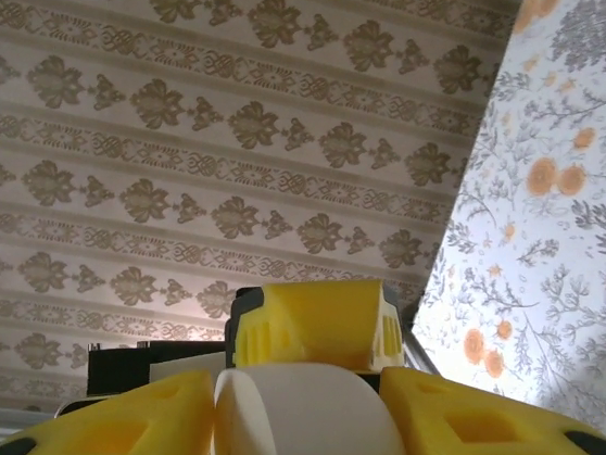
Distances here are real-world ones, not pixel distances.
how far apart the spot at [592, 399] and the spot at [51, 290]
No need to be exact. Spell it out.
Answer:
six hundred ninety-four millimetres
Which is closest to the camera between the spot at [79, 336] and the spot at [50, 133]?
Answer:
the spot at [50, 133]
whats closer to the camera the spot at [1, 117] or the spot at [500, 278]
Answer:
the spot at [500, 278]
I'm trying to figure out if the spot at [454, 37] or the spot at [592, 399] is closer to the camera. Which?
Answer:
the spot at [592, 399]
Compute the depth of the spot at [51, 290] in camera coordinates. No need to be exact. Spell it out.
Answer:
six hundred forty-six millimetres
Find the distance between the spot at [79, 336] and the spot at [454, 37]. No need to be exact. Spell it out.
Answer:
seven hundred thirty-four millimetres
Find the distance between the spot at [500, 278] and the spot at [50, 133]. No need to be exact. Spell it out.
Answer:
six hundred nine millimetres
